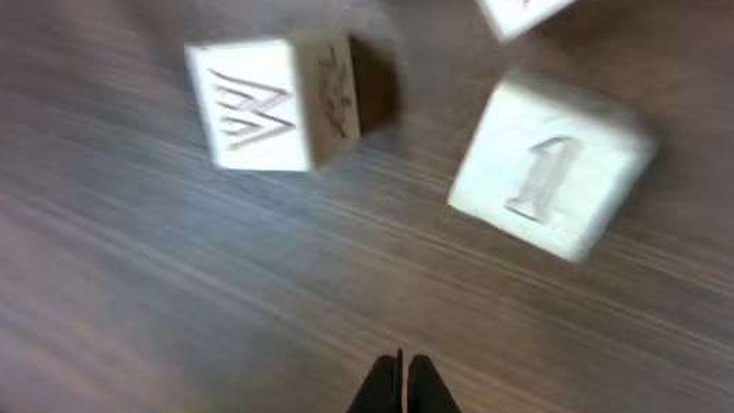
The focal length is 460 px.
<question>narrower than 6 cm, the cream cube seen at (272, 83)? Write 1 for yes and 0 for no.</question>
<answer>1</answer>
<question>Can you tell how far the cream cube seen at (272, 83) is from the camera? Tell me briefly.</question>
<answer>The distance between the lens and the cream cube seen at (272, 83) is 10.2 cm.</answer>
